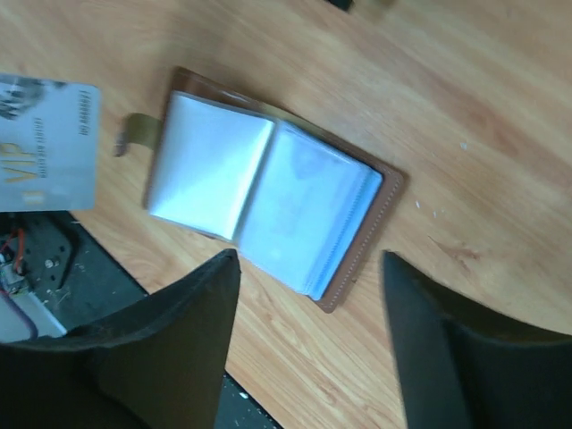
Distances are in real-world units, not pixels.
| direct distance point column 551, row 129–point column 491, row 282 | 8.6 cm |
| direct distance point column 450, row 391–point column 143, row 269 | 31.1 cm |
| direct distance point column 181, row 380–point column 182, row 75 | 19.8 cm |
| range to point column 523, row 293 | 19.8 cm |
